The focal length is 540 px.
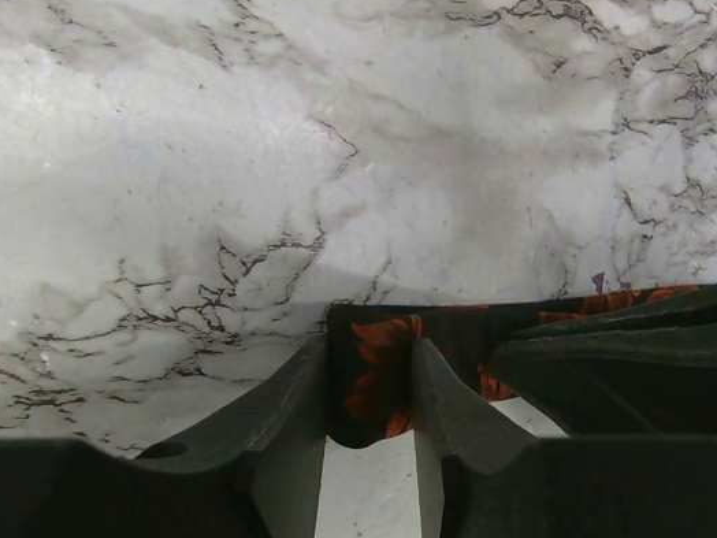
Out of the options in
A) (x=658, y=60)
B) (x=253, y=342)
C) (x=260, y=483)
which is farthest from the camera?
(x=658, y=60)

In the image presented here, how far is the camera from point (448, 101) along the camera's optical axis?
169mm

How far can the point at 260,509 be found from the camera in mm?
69

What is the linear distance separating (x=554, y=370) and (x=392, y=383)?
2.06 inches

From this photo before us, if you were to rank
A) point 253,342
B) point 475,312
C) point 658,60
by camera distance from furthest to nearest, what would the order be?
1. point 658,60
2. point 475,312
3. point 253,342

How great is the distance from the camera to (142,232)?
5.48 inches

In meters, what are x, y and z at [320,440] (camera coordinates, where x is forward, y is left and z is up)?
(0.125, 0.009, -0.040)

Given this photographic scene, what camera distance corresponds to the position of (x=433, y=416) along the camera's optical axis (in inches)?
3.56

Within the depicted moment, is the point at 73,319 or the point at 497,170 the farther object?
the point at 497,170

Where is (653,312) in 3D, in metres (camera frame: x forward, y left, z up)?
(0.153, -0.088, -0.013)

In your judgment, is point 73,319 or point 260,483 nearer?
point 260,483

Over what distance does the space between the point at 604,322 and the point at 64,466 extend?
0.158 meters

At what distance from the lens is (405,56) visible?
0.526 ft

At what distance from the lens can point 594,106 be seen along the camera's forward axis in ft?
0.637

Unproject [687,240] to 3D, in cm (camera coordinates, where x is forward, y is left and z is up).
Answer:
(23.0, -14.8, 1.3)

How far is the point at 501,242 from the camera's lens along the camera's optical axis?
18.7cm

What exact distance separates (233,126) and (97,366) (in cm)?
7.1

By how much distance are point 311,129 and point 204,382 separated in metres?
0.077

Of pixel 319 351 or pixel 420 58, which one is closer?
pixel 319 351

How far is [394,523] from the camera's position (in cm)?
18.9

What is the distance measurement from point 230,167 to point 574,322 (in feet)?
0.379

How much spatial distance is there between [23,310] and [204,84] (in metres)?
0.070

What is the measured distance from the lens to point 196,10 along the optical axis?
13.6 cm
